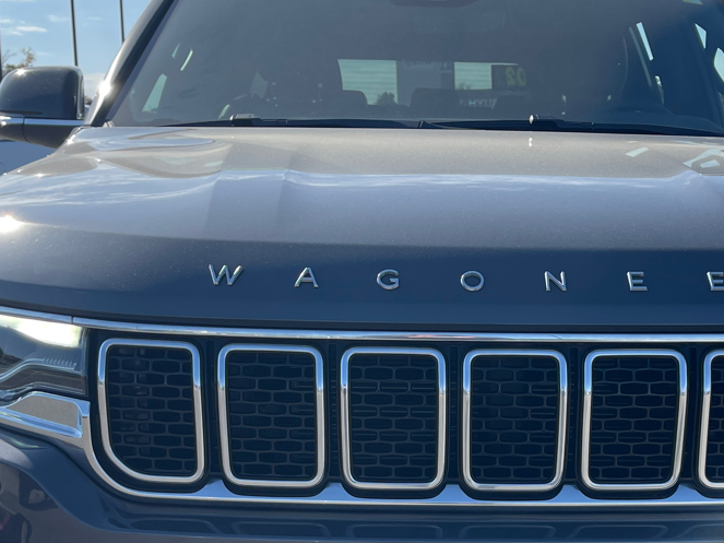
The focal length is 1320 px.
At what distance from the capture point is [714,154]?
2807 mm

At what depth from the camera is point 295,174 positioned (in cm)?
240

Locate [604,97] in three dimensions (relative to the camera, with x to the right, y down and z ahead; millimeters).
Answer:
(616, -439, 3363)

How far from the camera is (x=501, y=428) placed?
1938 millimetres

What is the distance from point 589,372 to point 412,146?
946mm

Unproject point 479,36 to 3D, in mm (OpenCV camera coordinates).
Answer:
(315, -618, 3547)

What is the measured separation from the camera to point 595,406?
6.34ft

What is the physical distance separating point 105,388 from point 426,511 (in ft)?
1.67

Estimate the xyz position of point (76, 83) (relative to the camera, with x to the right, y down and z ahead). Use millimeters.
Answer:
(-782, -513, 3782)

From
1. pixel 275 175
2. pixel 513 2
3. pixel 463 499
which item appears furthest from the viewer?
pixel 513 2

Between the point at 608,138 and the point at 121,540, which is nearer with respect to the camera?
the point at 121,540

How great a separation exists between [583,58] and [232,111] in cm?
92

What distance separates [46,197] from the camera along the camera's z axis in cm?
235

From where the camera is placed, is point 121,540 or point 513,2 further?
point 513,2

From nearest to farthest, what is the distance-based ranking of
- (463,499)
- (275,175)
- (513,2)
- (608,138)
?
(463,499)
(275,175)
(608,138)
(513,2)

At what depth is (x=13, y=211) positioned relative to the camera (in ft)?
7.42

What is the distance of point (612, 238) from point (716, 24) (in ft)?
6.10

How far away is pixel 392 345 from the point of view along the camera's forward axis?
1.93 m

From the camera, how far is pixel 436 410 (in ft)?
6.31

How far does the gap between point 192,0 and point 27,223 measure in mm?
1780

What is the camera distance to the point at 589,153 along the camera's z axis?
2.72 meters

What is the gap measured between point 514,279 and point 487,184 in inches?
15.7

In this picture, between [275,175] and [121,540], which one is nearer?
[121,540]
